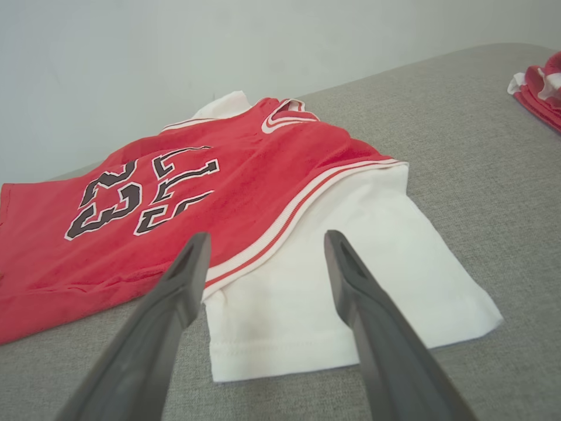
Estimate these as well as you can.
Measured from the camera, the flat white sleeve at (417, 275) is 14.7 cm away.
The camera's distance to the surface at (482, 71) comes out to 31.5 cm.
The estimated depth of the surface at (135, 42) from the camera is 53.1 cm.
